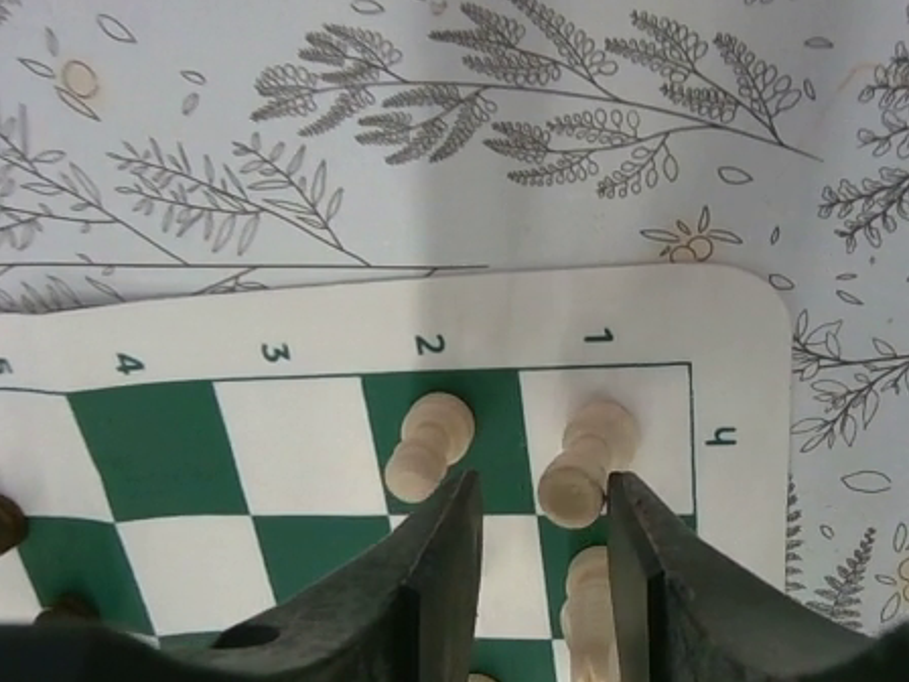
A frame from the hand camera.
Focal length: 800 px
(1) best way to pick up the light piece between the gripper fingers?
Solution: Center the fingers around it, close gently, and lift straight up so the neighboring pieces don't get knocked over.
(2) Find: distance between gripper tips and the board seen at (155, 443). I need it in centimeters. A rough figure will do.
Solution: Distance is 11 cm.
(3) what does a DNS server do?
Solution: It translates domain names into IP addresses so computers can find each other on a network.
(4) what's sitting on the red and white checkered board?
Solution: The board is green and white, not red, and it has chess pieces on it.
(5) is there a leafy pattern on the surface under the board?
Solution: Yes, printed leafy branches.
